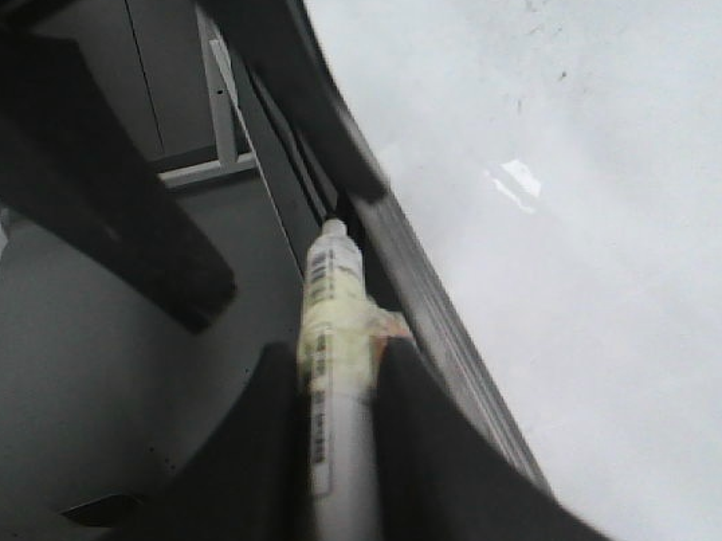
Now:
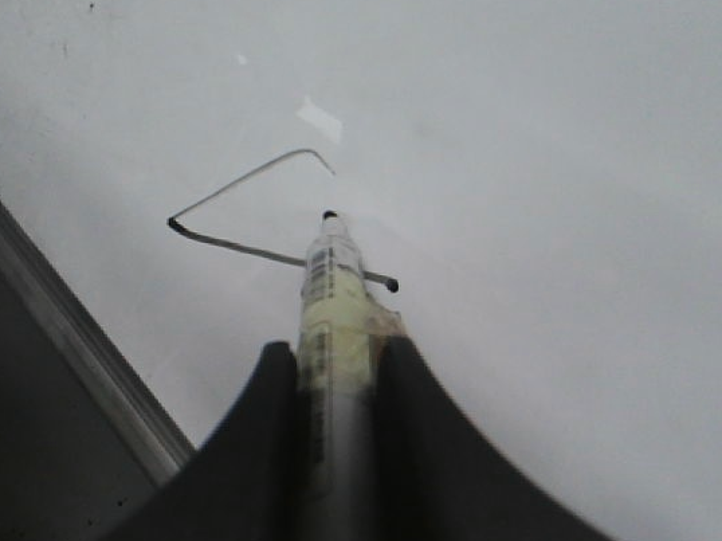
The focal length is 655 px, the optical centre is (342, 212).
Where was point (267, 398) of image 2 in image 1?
on the gripper
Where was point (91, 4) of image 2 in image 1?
[564, 73]
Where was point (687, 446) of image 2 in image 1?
out of view
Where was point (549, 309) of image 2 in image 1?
out of view
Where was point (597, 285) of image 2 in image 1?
out of view
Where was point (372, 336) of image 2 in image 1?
moved
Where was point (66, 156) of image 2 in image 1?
[491, 200]
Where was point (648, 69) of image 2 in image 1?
out of view
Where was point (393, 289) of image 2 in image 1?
out of view
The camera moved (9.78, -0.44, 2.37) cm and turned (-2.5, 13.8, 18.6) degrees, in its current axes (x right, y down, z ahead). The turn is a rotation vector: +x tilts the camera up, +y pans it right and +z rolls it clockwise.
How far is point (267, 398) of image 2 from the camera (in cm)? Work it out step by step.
In image 1: it moves with the camera, so can't triangulate
Depth by eye ~ 9.2 cm
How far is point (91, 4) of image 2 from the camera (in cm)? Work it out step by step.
In image 1: (564, 73)
Lens distortion: small
Without the rotation = (564, 73) rotated by (2.5, -13.8, -18.6) degrees = (345, 13)
Parallax in x = 345 - 91 = 254 px
Pixels from centre = 345 - 342 = 3 px
Depth = (focal length * move right - pixels from centre * move ahead) / parallax = (655 * 9.78 - 3 * 2.37) / 254 = (6405.9 - 7.11) / 254 = 6398.79 / 254 = 25.2 cm
